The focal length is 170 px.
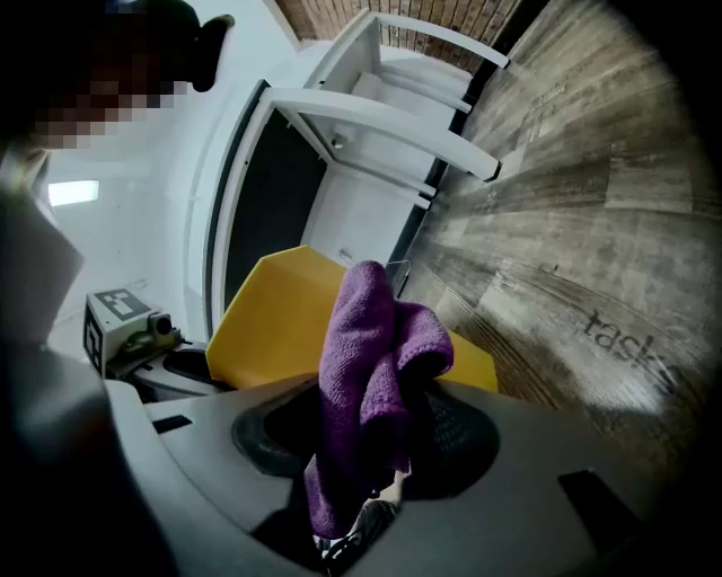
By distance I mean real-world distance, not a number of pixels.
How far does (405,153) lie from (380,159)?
0.553 ft

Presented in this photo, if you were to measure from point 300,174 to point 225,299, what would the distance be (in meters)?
0.70

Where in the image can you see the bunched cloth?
(366,361)

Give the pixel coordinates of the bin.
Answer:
[276,328]

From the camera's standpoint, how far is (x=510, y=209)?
252mm

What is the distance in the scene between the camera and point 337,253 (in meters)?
1.18

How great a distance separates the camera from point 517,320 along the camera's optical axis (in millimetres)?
176

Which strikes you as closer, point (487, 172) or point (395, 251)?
point (487, 172)

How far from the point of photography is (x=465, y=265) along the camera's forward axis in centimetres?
36.4

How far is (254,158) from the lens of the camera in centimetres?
43.2

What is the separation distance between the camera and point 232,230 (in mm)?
513

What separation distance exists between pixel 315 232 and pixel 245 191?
67.2cm

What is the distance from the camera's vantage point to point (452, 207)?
588 millimetres

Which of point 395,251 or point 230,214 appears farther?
point 395,251

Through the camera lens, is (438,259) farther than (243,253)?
No

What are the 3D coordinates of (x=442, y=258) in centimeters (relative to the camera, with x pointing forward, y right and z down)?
(51.5, 24.7, -10.3)

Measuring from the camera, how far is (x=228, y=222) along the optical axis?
436 mm

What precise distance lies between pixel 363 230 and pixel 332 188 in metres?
0.36

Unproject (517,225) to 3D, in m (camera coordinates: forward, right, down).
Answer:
(0.225, 0.261, -0.112)
